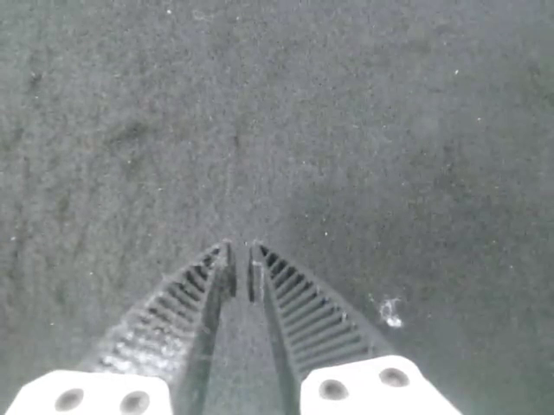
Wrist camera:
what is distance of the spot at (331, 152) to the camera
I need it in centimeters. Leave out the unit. 16
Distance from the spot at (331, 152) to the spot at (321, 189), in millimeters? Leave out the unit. 16
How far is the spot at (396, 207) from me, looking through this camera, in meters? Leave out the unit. 0.15
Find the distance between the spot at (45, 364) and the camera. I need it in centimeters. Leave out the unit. 16
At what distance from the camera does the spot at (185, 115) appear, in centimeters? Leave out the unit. 17
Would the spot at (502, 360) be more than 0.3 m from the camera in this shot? No.
